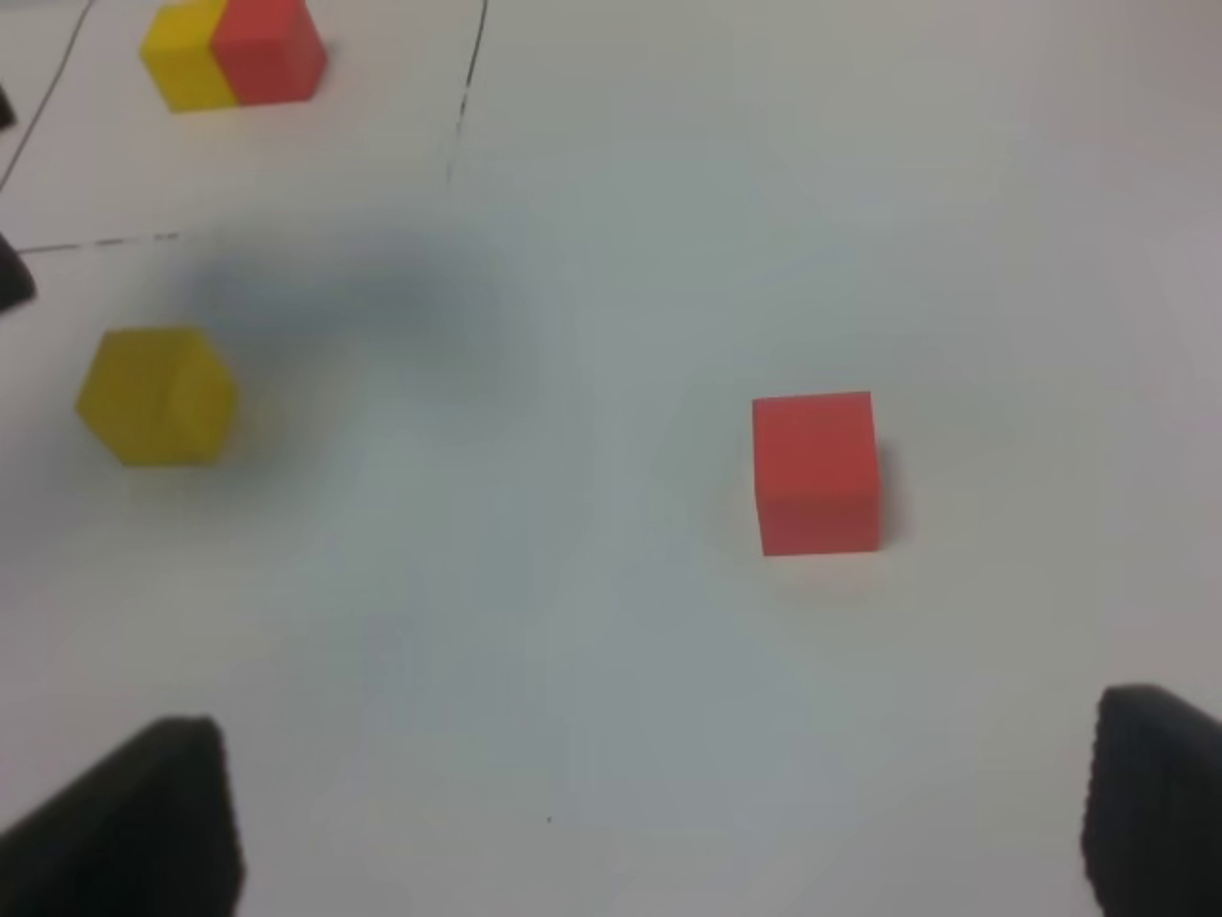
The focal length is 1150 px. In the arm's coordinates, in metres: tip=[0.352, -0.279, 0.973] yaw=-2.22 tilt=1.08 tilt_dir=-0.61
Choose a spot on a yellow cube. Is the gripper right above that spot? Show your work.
Yellow cube: pixel (159, 396)
Spot straight below the gripper: below the picture
Gap right in the picture: about -0.171 m
Gap up in the picture: about 0.218 m
Picture right, in the arm's axes = (cos(yaw), sin(yaw)) = (cos(-2.22), sin(-2.22)) = (-0.605, -0.797)
Picture up, in the arm's axes = (-sin(yaw), cos(yaw)) = (0.797, -0.605)
Move = gap right * picture right + gap up * picture up = -0.171 * (-0.605, -0.797) + 0.218 * (0.797, -0.605) = (0.277, 0.004) m
New position = tip + move = (0.352, -0.279) + (0.277, 0.004) = (0.629, -0.275) m
Length of the move = sqrt(0.277^2 + 0.004^2) = 0.277 m
Lined up (within 0.02 m)? 0.277 >= 0.02, so no
